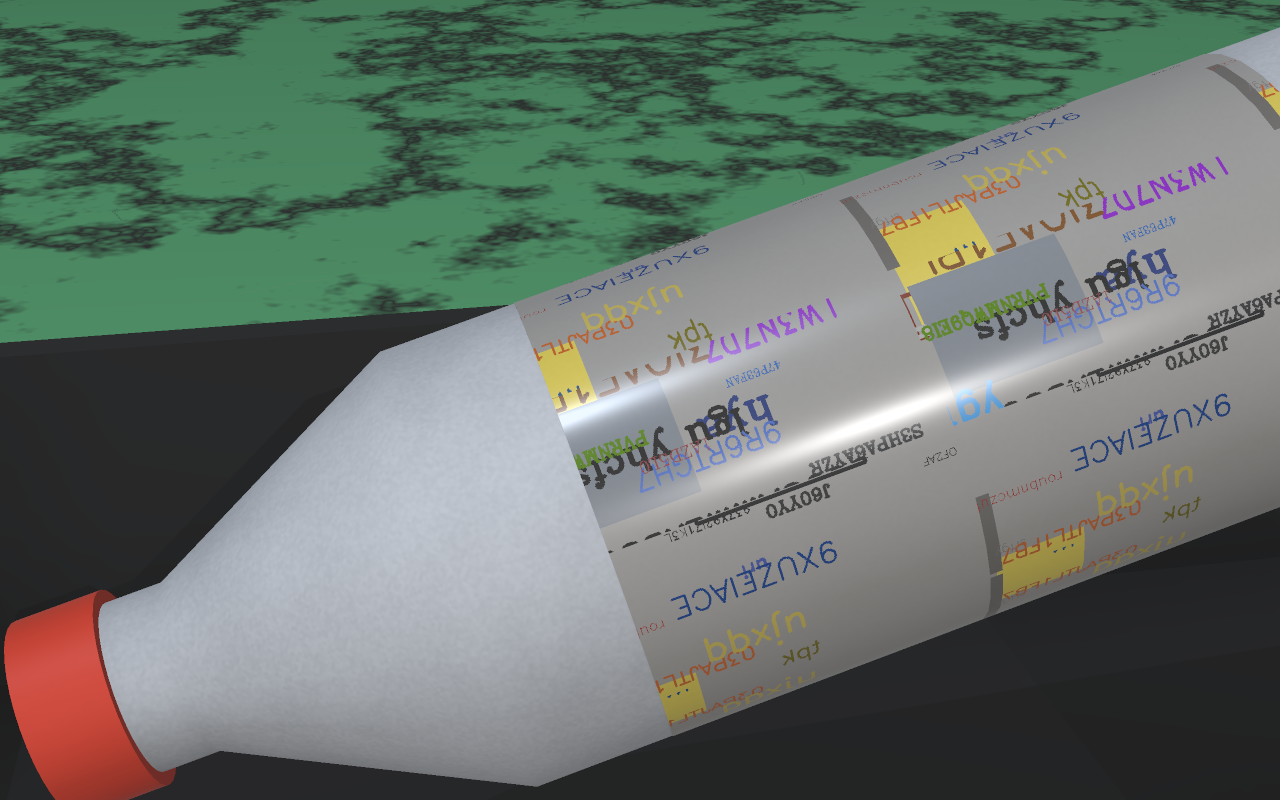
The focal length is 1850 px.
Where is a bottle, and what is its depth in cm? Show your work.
Location: (726, 464)
Edge pixels: (609, 268), (766, 699)
Size in the image = sqrt((766 - 609)**2 + (699 - 268)**2) = 459 px
Real size ~ 6.5 cm
Depth = focal length * real size / size in the image = 1850 * 6.5 / 459 = 26.2 cm
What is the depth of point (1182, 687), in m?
0.374
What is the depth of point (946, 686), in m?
0.376
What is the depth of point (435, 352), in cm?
25.8
